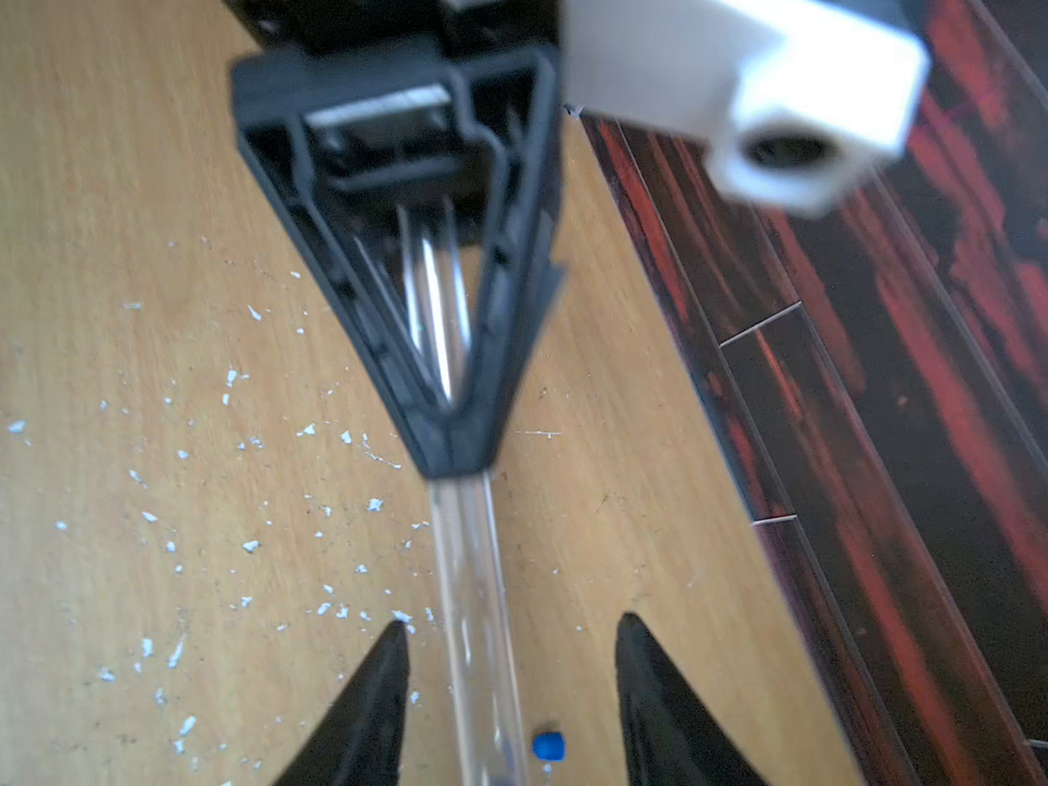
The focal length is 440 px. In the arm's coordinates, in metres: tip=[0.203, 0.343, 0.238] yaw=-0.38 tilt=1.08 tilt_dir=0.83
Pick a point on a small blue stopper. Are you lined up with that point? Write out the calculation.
Small blue stopper: pixel (549, 743)
Spot straight below the gripper: (466, 641)
Error right in the picture ≈ 0.185 m
Error up in the picture ≈ -0.058 m
Picture right, in the arm's axes = (cos(yaw), sin(yaw)) = (cos(-0.38), sin(-0.38)) = (0.929, -0.371)
Picture up, in the arm's axes = (-sin(yaw), cos(yaw)) = (0.371, 0.929)
Move = error right × picture right + error up × picture up = 0.185 × (0.929, -0.371) + (-0.058) × (0.371, 0.929) = (0.150, -0.123) m
Goal = tip + move = (0.203, 0.343) + (0.150, -0.123) = (0.353, 0.220) m
Length of the move = √(0.150² + (-0.123)²) = 0.194 m
Lined up (within 0.02 m)? 0.194 ≥ 0.02, so no
